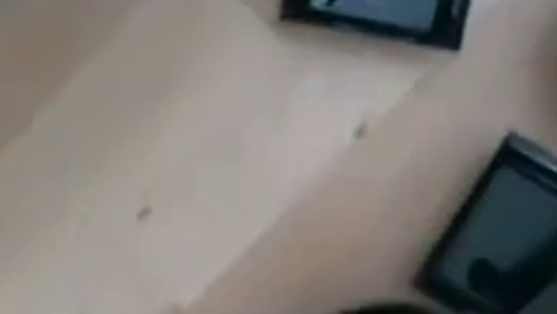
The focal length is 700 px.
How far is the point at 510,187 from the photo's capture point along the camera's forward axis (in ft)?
0.83

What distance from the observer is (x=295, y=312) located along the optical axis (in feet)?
0.85

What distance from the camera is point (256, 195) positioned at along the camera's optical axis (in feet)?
0.85

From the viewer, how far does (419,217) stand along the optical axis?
10.22 inches

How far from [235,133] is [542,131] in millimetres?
107

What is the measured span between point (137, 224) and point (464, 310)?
4.77 inches

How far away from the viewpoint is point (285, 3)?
25.3 centimetres

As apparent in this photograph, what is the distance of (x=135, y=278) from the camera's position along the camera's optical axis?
258 mm

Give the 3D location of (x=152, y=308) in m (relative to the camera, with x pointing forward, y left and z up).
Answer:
(0.258, 0.048, -0.057)

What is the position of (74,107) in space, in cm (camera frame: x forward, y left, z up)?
(25.9, 7.7, 1.9)

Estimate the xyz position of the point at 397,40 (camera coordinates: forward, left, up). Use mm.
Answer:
(254, -40, 40)

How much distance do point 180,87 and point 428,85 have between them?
8.8 centimetres

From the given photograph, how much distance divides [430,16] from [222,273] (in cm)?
11.5

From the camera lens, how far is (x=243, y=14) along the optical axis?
0.26 m

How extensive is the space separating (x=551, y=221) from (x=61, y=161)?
6.91 inches

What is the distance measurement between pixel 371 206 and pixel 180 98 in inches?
3.14

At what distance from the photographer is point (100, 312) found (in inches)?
10.13

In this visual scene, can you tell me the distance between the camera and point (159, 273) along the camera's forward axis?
0.26 metres
